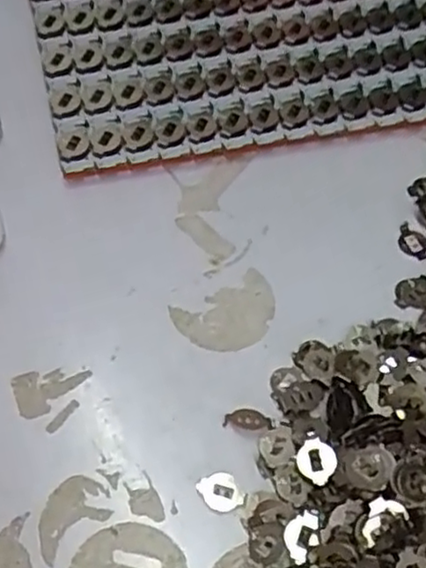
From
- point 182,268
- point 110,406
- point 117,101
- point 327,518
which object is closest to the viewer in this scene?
point 327,518

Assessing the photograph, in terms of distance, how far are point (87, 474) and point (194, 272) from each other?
0.386ft

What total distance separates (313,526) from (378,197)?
0.184 m

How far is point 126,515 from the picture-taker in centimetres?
30.2

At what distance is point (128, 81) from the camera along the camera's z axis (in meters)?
0.410

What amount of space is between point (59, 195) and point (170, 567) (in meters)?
0.209

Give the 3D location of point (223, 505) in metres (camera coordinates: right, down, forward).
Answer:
(0.005, 0.100, 0.306)

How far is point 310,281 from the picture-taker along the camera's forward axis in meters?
0.369

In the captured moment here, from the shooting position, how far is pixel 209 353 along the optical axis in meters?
0.347

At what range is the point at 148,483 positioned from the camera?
0.311 meters

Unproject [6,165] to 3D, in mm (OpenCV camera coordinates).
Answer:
(-116, -66, 391)

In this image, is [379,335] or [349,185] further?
[349,185]

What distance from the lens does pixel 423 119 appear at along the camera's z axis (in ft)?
1.375

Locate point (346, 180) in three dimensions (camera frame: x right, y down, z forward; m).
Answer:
(0.073, -0.056, 0.395)

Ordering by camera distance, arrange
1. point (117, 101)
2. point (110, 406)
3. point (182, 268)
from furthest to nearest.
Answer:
point (117, 101), point (182, 268), point (110, 406)

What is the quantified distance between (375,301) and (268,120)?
12.0cm

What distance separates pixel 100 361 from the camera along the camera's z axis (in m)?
0.337

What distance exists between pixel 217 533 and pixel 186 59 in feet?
0.882

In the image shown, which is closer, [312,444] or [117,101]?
[312,444]

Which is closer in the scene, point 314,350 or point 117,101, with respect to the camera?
point 314,350

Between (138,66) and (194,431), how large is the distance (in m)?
0.217

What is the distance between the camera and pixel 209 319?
0.355 m

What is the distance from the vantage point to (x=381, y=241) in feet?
1.246
